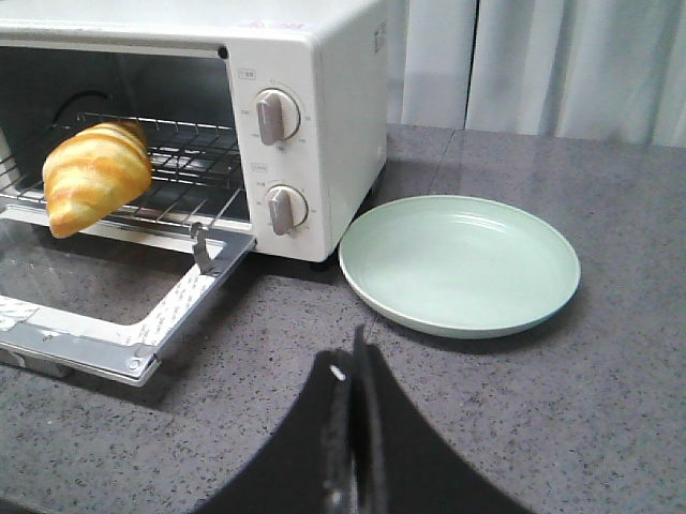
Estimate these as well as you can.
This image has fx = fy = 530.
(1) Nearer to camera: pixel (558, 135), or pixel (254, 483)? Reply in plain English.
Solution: Pixel (254, 483) is closer.
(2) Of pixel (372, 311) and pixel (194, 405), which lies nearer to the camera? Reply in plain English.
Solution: Closer: pixel (194, 405)
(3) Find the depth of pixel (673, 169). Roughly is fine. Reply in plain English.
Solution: It's roughly 24 inches from the lens.
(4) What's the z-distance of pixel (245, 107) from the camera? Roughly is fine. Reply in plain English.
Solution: Around 15 inches.
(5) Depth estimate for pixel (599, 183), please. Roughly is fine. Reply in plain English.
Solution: Its depth is about 24 inches.
